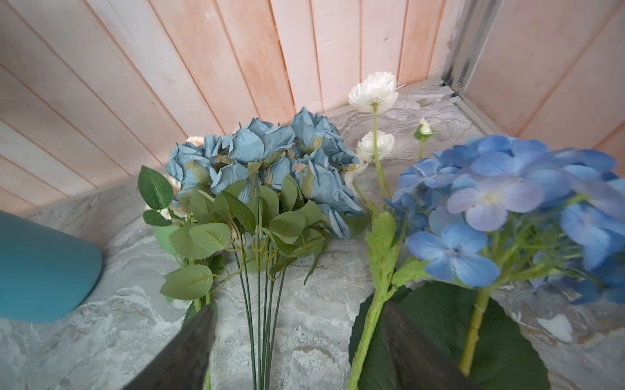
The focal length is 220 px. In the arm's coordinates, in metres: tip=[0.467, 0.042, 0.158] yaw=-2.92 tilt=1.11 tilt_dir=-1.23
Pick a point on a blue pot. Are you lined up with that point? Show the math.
Blue pot: pixel (50, 264)
Spot straight below the gripper: (331, 338)
Gap right in the picture ≈ -0.304 m
Gap up in the picture ≈ 0.070 m
Picture right, in the arm's axes = (cos(yaw), sin(yaw)) = (cos(-2.92), sin(-2.92)) = (-0.976, -0.220)
Picture up, in the arm's axes = (-sin(yaw), cos(yaw)) = (0.220, -0.976)
Move = gap right × picture right + gap up × picture up = -0.304 × (-0.976, -0.220) + 0.070 × (0.220, -0.976) = (0.312, -0.001) m
Target = tip + move = (0.467, 0.042) + (0.312, -0.001) = (0.779, 0.041) m
Length of the move = √(0.312² + (-0.001)²) = 0.312 m
Lined up (within 0.02 m)? 0.312 ≥ 0.02, so no
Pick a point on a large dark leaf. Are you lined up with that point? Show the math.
Large dark leaf: pixel (508, 367)
Spot straight below the gripper: (331, 338)
Gap right in the picture ≈ 0.131 m
Gap up in the picture ≈ -0.020 m
Picture right, in the arm's axes = (cos(yaw), sin(yaw)) = (cos(-2.92), sin(-2.92)) = (-0.976, -0.220)
Picture up, in the arm's axes = (-sin(yaw), cos(yaw)) = (0.220, -0.976)
Move = gap right × picture right + gap up × picture up = 0.131 × (-0.976, -0.220) + (-0.020) × (0.220, -0.976) = (-0.132, -0.009) m
Target = tip + move = (0.467, 0.042) + (-0.132, -0.009) = (0.335, 0.033) m
Length of the move = √((-0.132)² + (-0.009)²) = 0.132 m
Lined up (within 0.02 m)? 0.132 ≥ 0.02, so no
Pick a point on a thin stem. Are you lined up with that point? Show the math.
Thin stem: pixel (482, 298)
Spot straight below the gripper: (331, 338)
Gap right in the picture ≈ 0.126 m
Gap up in the picture ≈ 0.021 m
Picture right, in the arm's axes = (cos(yaw), sin(yaw)) = (cos(-2.92), sin(-2.92)) = (-0.976, -0.220)
Picture up, in the arm's axes = (-sin(yaw), cos(yaw)) = (0.220, -0.976)
Move = gap right × picture right + gap up × picture up = 0.126 × (-0.976, -0.220) + 0.021 × (0.220, -0.976) = (-0.118, -0.048) m
Target = tip + move = (0.467, 0.042) + (-0.118, -0.048) = (0.349, -0.006) m
Length of the move = √((-0.118)² + (-0.048)²) = 0.127 m
Lined up (within 0.02 m)? 0.127 ≥ 0.02, so no
